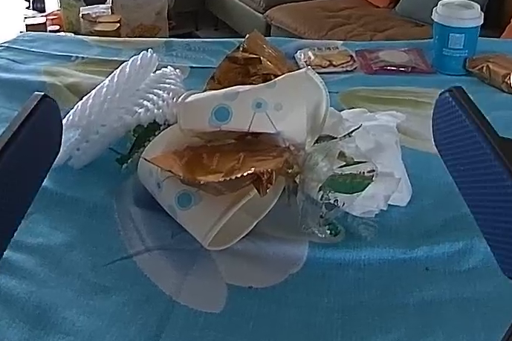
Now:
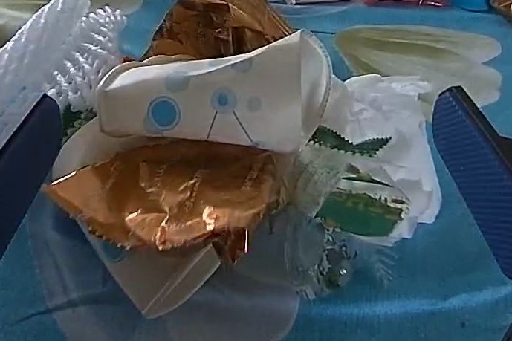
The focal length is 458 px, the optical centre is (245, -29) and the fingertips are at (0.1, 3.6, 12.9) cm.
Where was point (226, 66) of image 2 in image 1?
[260, 86]
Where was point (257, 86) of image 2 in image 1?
[280, 96]
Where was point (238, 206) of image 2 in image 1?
[268, 163]
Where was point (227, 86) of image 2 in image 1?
[261, 97]
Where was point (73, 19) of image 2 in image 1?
[148, 72]
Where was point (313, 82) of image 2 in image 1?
[316, 102]
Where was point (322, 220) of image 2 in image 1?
[323, 192]
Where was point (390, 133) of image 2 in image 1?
[372, 144]
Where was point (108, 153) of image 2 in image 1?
[183, 144]
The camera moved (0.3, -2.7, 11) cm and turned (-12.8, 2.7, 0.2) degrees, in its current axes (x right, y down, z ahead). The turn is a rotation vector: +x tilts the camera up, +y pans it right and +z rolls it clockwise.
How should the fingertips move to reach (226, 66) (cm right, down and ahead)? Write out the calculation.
Same point in image 1: (260, 86)
Lens distortion: small
Without the rotation = (260, 86) rotated by (12.8, -2.7, -0.2) degrees = (238, -19)
Disparity in y = -19 - 66 = -85 px
Pixels from centre = -19 - (-29) = 10 px
Depth = (focal length * move down - pixels from centre * move ahead) / disparity = (458 * (-2.7) - 10 * 11) / (-85) = (-1236.6 - 110) / (-85) = -1346.6 / (-85) = 15.8 cm
Right of the camera = (x - centre x) * depth / focal length = (226 - 245) * 15.8 / 458 = -0.7 cm
Down from the camera = (y - centre y) * depth / focal length = (66 - (-29)) * 15.8 / 458 = 3.3 cm
Offset = (right, down, depth) - fingertips = (-0.7, 3.3, 15.8) - (0.1, 3.6, 12.9) = (-0.8, -0.3, 2.9) cm
Between the fingers? no
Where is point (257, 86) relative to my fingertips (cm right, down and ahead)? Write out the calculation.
Same point in image 1: (280, 96)
Lens distortion: small
Without the rotation = (280, 96) rotated by (12.8, -2.7, -0.2) degrees = (258, -10)
Disparity in y = -10 - 86 = -96 px
Pixels from centre = -10 - (-29) = 19 px
Depth = (focal length * move down - pixels from centre * move ahead) / disparity = (458 * (-2.7) - 19 * 11) / (-96) = (-1236.6 - 209) / (-96) = -1445.6 / (-96) = 15.1 cm
Right of the camera = (x - centre x) * depth / focal length = (257 - 245) * 15.1 / 458 = 0.4 cm
Down from the camera = (y - centre y) * depth / focal length = (86 - (-29)) * 15.1 / 458 = 3.8 cm
Offset = (right, down, depth) - fingertips = (0.4, 3.8, 15.1) - (0.1, 3.6, 12.9) = (0.3, 0.2, 2.2) cm
Between the fingers? no
